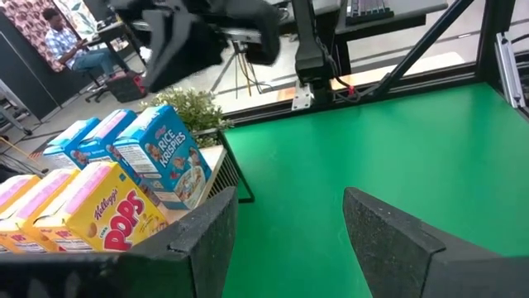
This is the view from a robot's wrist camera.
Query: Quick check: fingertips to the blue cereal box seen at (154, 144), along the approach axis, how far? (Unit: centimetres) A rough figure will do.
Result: 19cm
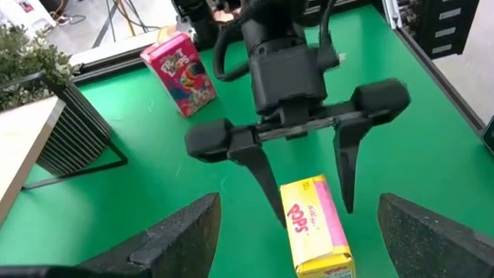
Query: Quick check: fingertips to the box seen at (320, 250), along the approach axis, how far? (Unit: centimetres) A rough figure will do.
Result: 7cm
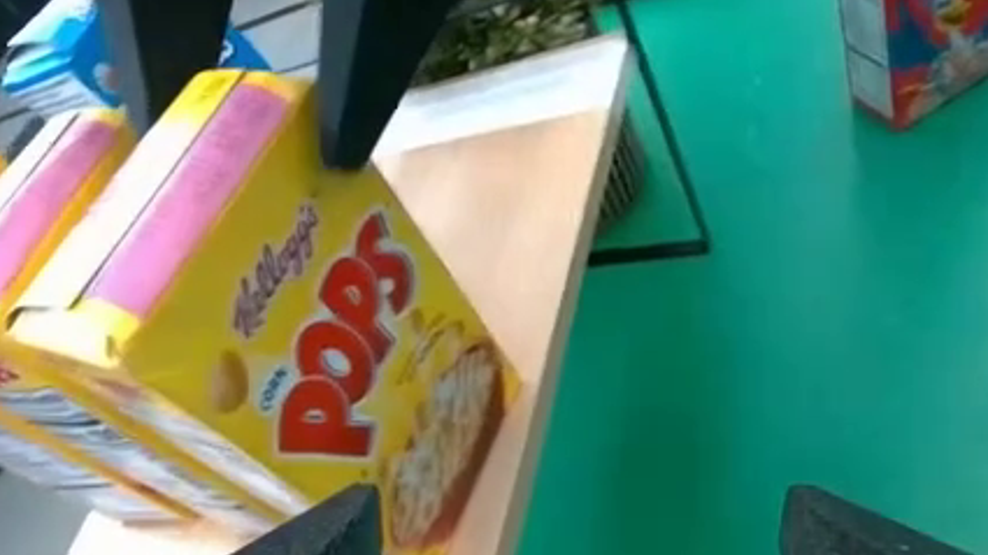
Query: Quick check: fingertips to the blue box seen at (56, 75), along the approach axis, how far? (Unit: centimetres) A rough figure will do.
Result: 18cm
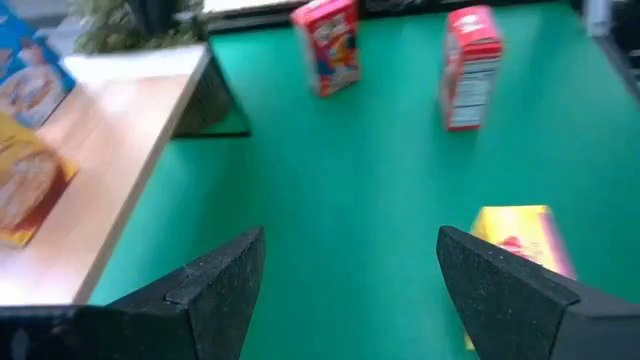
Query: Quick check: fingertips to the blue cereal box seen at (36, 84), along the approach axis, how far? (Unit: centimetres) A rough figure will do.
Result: 22cm
